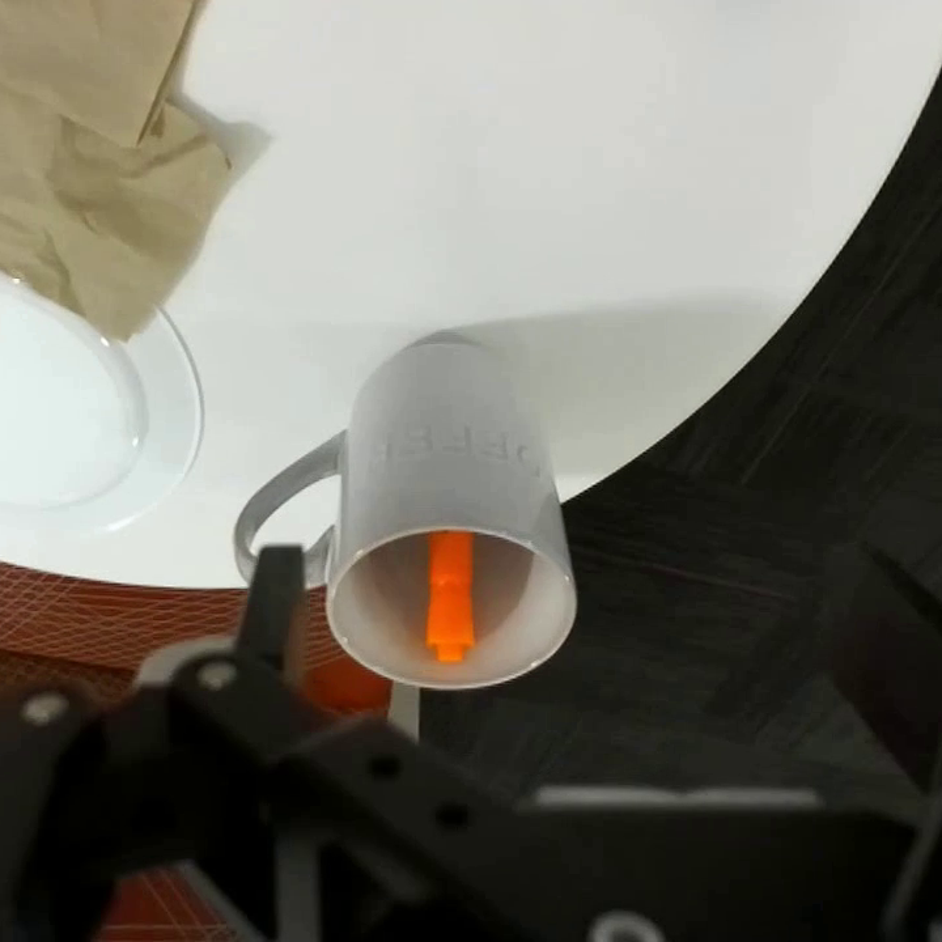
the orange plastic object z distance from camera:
14.6 in.
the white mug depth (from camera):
13.8 in.
